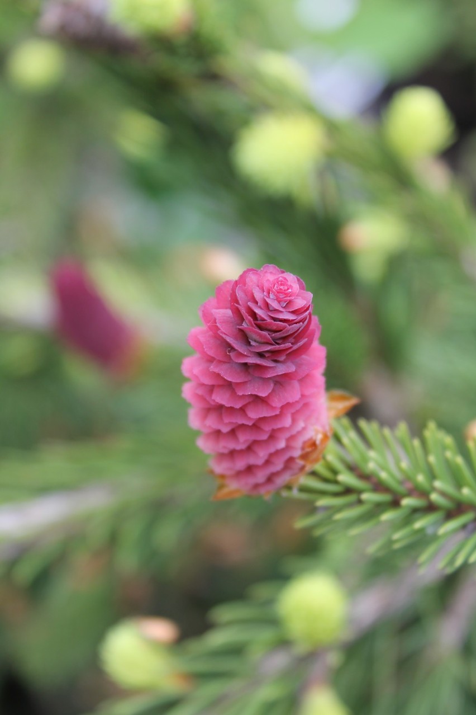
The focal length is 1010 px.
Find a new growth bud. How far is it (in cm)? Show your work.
Position in the image: (280, 152)
Opposite edges: (238, 172), (324, 131)
Size in the image = √((324 - 238)² + (172 - 131)²) = 95 px
Real size ≈ 2.0 cm
Depth = focal length × real size / size in the image = 1010 × 2.0 / 95 = 21.3 cm
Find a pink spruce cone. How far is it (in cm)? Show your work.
Position in the image: (259, 383)
Opposite edges: (257, 269), (259, 493)
Size in the image = √((259 - 257)² + (493 - 269)²) = 224 px
Real size ≈ 3.4 cm
Depth = focal length × real size / size in the image = 1010 × 3.4 / 224 = 15.3 cm
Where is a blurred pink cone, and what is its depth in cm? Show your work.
Position in the image: (93, 321)
Opposite edges: (53, 269), (131, 373)
Size in the image = √((131 - 53)² + (373 - 269)²) = 130 px
Real size ≈ 3.2 cm
Depth = focal length × real size / size in the image = 1010 × 3.2 / 130 = 24.9 cm
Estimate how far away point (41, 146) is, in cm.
33.2
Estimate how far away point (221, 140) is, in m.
0.23
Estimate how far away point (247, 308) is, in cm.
14.8
